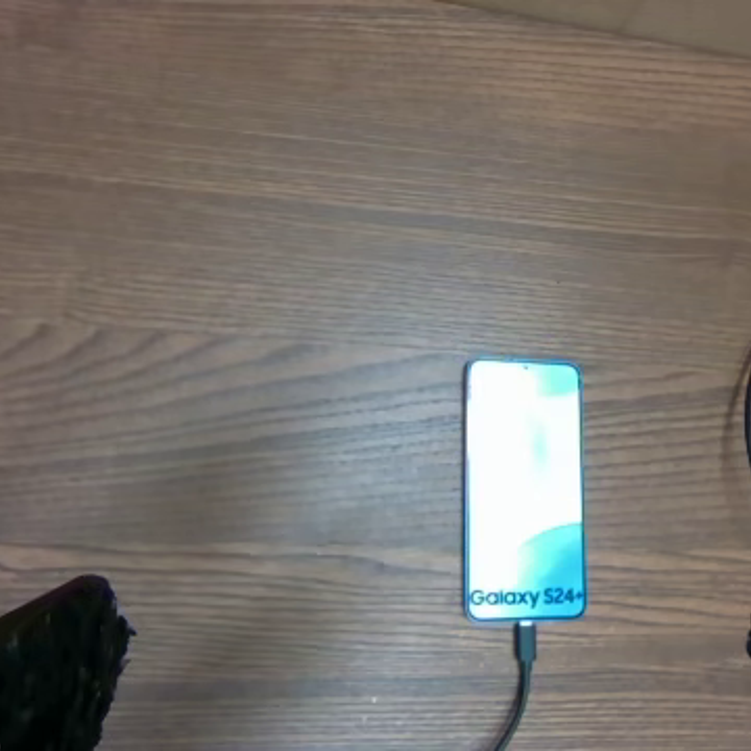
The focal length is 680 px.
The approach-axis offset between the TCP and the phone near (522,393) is 30.7 centimeters.
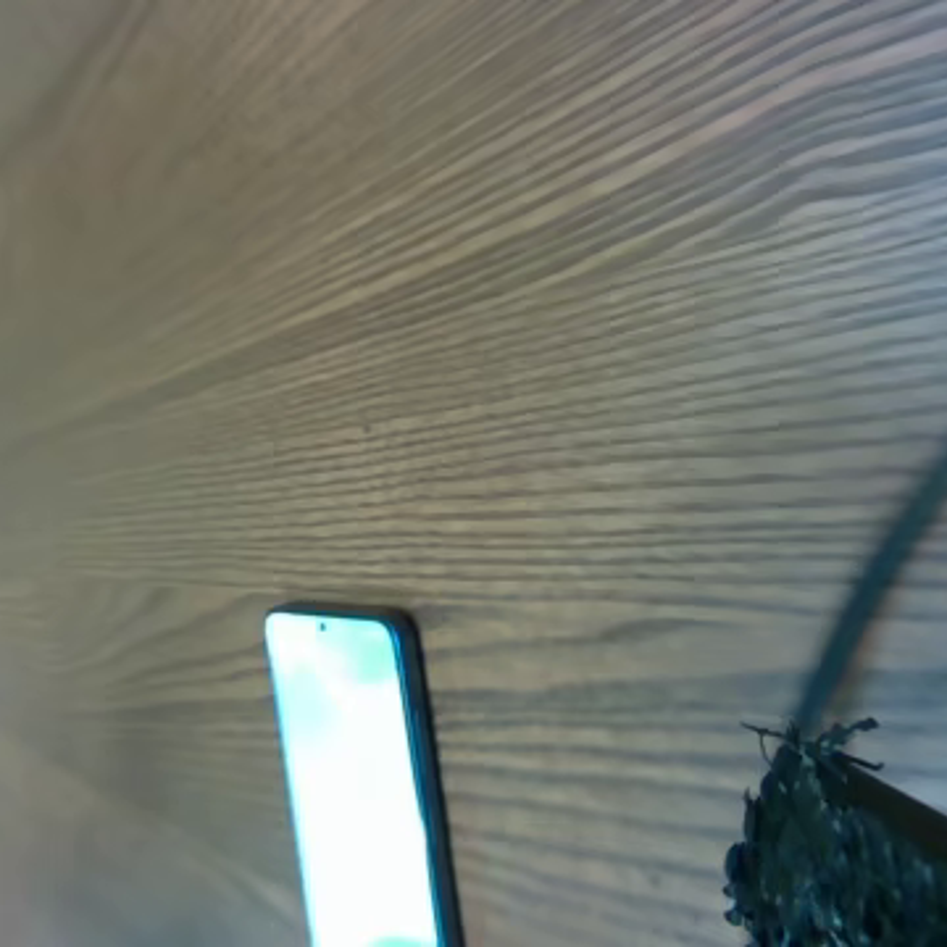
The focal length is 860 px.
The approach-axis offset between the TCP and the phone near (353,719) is 14.5 centimeters.
